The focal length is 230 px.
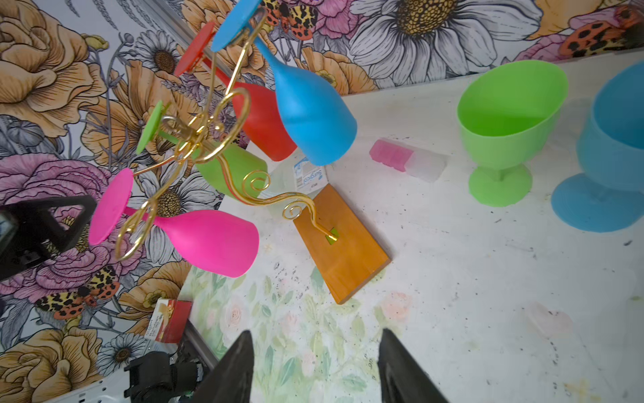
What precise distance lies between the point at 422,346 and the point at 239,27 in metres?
0.419

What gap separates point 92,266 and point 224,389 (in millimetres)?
776

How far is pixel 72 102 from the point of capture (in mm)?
534

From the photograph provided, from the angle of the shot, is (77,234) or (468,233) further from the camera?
(468,233)

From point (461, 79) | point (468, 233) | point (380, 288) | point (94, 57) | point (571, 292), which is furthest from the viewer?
point (94, 57)

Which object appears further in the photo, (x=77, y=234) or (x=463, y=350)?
(x=463, y=350)

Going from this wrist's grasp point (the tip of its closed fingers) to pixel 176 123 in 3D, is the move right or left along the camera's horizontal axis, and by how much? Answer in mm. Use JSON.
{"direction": "left", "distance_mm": 136}

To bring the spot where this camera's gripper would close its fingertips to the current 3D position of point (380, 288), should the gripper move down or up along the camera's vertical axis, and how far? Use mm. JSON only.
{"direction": "down", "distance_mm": 74}

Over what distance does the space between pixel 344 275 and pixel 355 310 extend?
0.059m

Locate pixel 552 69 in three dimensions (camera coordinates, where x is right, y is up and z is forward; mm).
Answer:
(218, 122, 208)

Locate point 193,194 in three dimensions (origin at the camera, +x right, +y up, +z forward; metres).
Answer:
(-0.408, 0.050, 0.752)

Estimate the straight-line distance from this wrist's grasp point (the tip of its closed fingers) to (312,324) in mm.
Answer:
378

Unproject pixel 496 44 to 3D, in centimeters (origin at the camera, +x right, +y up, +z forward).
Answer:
(31.4, 27.0, 39.3)

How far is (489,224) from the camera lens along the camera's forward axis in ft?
1.089

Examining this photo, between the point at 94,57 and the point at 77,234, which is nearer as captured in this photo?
the point at 77,234

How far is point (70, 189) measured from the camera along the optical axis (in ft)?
1.807

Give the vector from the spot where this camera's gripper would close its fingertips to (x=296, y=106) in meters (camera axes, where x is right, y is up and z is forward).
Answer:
(-0.023, 0.159, 0.157)

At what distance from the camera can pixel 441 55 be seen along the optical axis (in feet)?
1.468

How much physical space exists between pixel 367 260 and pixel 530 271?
21.6 centimetres

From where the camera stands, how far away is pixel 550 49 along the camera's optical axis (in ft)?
1.208

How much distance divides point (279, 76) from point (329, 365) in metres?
0.420

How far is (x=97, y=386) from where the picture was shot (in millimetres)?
419

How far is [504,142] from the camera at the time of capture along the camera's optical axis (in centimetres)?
21.7

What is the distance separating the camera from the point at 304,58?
597 mm

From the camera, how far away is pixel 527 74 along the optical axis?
227 mm

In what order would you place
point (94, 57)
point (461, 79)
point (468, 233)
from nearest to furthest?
point (468, 233) → point (461, 79) → point (94, 57)

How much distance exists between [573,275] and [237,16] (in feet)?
1.474
